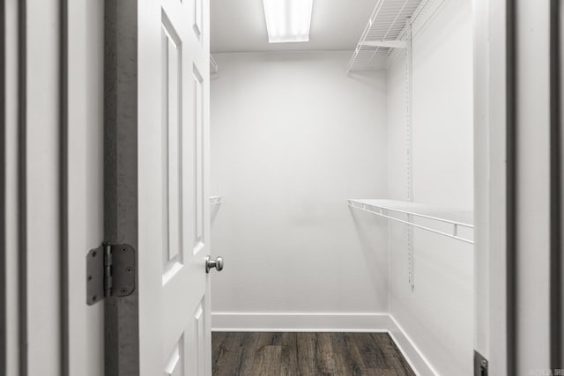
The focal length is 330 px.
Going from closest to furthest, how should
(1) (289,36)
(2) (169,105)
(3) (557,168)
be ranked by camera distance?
1. (3) (557,168)
2. (2) (169,105)
3. (1) (289,36)

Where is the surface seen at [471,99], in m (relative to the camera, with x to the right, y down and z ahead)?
(0.77, -0.36, 1.33)

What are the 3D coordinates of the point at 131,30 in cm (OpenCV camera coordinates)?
(-24, -25, 52)

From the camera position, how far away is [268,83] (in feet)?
8.10

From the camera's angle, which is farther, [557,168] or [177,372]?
[177,372]

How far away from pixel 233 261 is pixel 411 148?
1.48 metres

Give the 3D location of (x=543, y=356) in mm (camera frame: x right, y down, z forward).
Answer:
(299, 192, 375)

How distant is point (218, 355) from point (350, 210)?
1338mm

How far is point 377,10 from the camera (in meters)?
1.57

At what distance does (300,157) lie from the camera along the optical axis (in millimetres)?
2463

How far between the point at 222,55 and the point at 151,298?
2.26 m

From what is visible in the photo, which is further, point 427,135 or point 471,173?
point 427,135

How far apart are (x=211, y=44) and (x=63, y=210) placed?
222 centimetres

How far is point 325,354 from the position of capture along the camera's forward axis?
2.08 meters

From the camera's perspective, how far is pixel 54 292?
410 mm

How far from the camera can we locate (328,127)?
96.8 inches

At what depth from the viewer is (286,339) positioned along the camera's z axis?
2.30 meters

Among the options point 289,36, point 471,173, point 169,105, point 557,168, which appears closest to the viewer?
point 557,168

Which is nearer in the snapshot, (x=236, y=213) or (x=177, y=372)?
(x=177, y=372)

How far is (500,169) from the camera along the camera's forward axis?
0.43 m

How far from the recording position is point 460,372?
1.44 meters

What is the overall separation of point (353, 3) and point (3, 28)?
6.05 ft

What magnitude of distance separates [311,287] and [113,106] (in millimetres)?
2192
